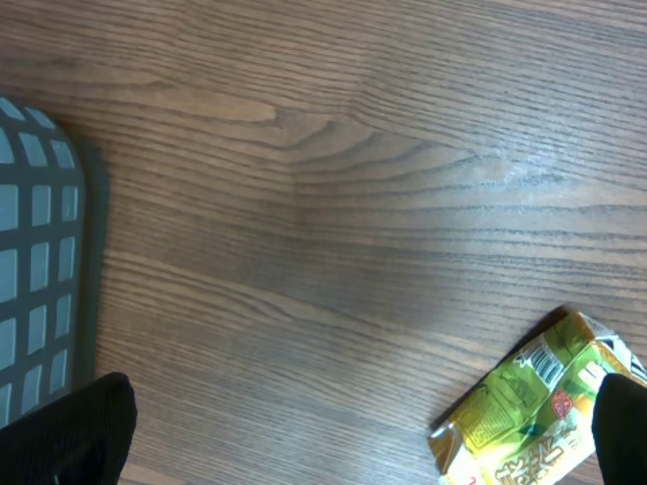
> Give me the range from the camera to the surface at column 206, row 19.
The depth of the surface at column 206, row 19 is 29.6 centimetres.
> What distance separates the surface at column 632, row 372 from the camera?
The distance between the lens and the surface at column 632, row 372 is 22.6 centimetres.
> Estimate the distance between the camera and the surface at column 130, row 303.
Measured from the camera, the surface at column 130, row 303 is 32.9 centimetres away.
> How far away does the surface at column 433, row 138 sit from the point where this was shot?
The distance between the lens and the surface at column 433, row 138 is 27.8 centimetres.
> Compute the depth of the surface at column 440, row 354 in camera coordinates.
The depth of the surface at column 440, row 354 is 29.3 centimetres.
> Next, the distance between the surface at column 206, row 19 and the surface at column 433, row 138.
The segment joining the surface at column 206, row 19 and the surface at column 433, row 138 has a length of 17.0 centimetres.
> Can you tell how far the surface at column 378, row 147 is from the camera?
The z-distance from the camera to the surface at column 378, row 147 is 28.5 centimetres.
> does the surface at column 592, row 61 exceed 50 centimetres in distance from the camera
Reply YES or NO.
NO
